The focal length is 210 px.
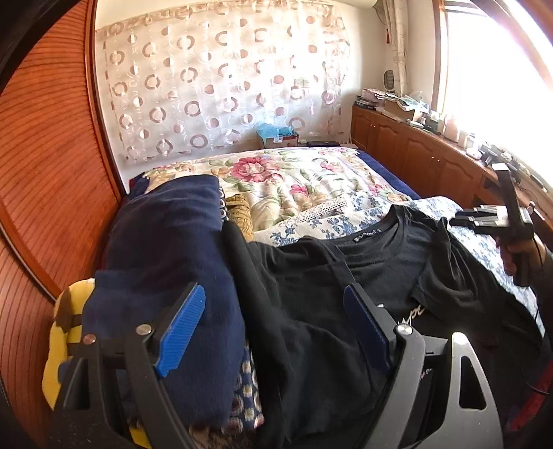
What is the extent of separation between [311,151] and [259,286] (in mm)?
1292

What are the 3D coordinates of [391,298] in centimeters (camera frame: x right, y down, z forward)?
(14.6, 8.7, 22.7)

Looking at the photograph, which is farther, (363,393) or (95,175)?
(95,175)

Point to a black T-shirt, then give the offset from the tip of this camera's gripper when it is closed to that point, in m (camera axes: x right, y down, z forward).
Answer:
[346,276], offset (0.087, 0.023, 0.114)

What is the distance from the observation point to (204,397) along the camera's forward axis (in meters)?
0.096

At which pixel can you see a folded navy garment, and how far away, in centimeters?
(166,241), 18.7 centimeters

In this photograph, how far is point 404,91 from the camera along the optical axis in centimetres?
143.4

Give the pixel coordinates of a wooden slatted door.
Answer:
[45,172]

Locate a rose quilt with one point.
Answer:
[294, 179]

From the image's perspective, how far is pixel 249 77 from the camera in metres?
1.483

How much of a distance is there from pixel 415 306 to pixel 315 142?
1.991 meters

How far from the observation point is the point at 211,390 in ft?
0.332

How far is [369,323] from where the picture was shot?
0.077m

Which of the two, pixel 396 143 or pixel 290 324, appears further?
pixel 396 143

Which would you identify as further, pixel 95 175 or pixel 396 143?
pixel 396 143

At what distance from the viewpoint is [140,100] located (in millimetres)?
1311

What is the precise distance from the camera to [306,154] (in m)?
1.267

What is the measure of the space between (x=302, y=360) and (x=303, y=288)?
89mm

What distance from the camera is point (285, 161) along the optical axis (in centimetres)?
117.3

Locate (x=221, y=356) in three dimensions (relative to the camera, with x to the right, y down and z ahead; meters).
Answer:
(-0.036, 0.085, 0.121)

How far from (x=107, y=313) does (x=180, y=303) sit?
128 mm
